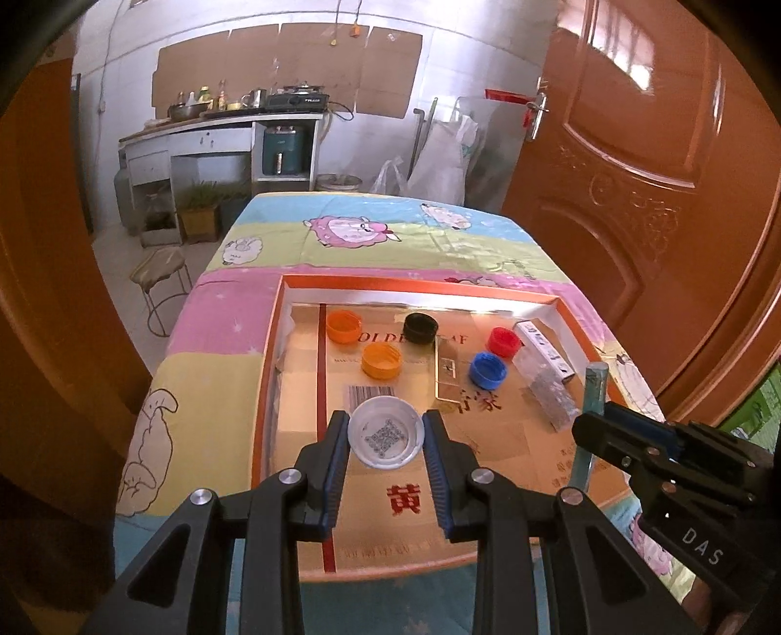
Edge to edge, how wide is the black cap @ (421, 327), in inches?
Approx. 1.1 in.
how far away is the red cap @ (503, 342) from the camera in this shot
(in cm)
Approx. 27.1 cm.
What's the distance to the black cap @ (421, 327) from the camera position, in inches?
Approx. 10.1 in.
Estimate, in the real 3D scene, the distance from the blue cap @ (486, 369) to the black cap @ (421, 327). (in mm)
Approx. 66 mm.
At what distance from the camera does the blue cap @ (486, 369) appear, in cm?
Approx. 23.5 cm.
